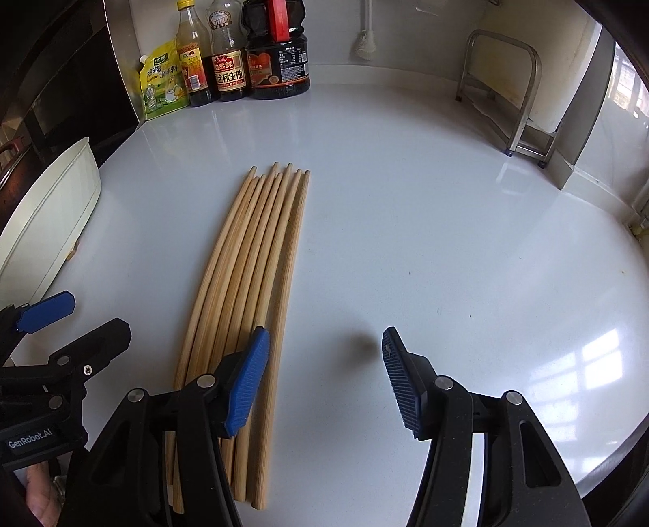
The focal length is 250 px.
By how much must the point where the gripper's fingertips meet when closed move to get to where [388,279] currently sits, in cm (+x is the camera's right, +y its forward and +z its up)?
(3.7, 2.0, 3.5)

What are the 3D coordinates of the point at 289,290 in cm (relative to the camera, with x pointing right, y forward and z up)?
(-2.2, 14.7, -0.8)

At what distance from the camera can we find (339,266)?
0.155 metres

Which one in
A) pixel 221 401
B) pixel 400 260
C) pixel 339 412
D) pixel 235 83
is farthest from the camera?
pixel 235 83

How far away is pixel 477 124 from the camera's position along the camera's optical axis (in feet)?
0.941

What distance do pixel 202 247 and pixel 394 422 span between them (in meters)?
0.168

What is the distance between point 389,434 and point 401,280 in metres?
0.090

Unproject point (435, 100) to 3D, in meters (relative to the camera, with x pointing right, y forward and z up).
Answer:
(0.196, 0.331, 0.317)

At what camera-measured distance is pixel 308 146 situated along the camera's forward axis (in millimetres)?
231

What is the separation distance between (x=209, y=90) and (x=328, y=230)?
421 mm

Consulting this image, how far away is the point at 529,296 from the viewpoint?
139 mm

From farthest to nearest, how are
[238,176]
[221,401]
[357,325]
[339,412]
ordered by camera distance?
[238,176]
[357,325]
[339,412]
[221,401]

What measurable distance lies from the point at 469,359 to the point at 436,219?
0.350 ft

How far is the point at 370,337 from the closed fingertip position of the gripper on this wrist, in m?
0.024

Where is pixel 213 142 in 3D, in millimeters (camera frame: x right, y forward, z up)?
(-139, 253, 166)

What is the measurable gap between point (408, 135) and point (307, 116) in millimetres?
131

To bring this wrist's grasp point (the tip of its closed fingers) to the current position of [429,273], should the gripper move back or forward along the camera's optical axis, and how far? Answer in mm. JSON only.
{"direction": "forward", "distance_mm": 22}

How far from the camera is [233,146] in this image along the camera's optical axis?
241mm

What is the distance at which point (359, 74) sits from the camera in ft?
1.135

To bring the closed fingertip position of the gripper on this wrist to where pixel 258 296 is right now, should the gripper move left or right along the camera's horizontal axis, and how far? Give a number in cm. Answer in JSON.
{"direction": "left", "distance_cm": 4.1}

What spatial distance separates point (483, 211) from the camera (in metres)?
0.181

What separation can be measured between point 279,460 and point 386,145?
0.917 feet

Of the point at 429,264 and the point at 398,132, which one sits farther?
the point at 398,132

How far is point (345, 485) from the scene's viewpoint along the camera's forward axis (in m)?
0.090

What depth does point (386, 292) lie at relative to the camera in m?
0.145

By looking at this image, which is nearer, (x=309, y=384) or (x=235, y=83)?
(x=309, y=384)

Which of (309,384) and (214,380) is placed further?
(309,384)
